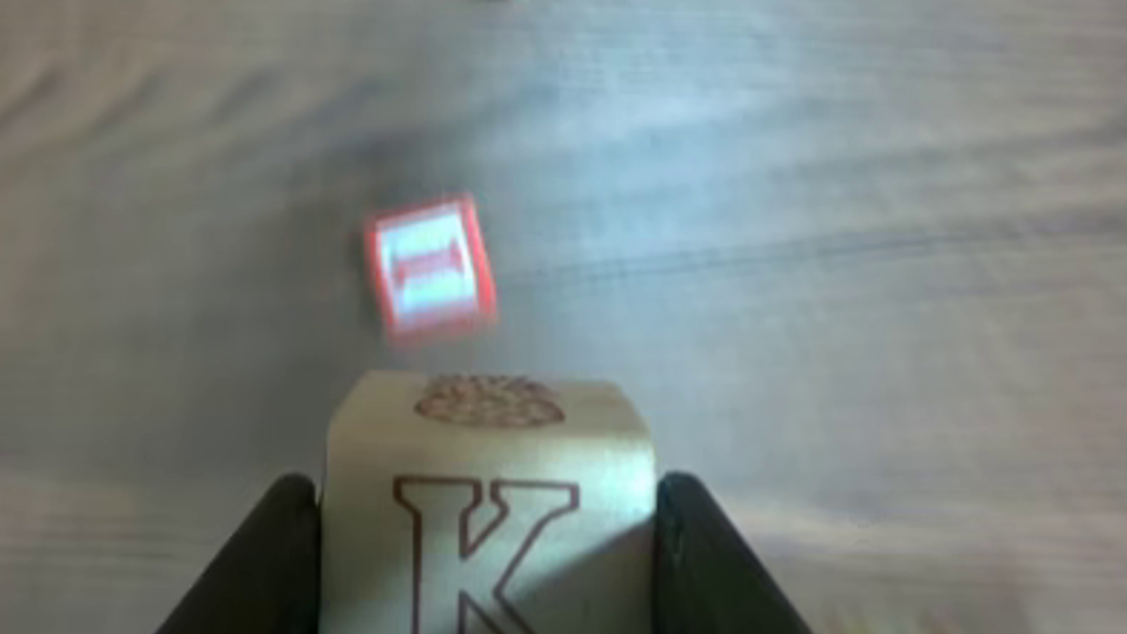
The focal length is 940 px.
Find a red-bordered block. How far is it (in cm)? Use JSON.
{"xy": [425, 253], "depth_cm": 24.5}
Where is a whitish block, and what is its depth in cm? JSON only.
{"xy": [488, 469], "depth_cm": 8.4}
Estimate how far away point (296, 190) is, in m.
0.28
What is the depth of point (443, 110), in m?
0.28
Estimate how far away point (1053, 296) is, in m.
0.28
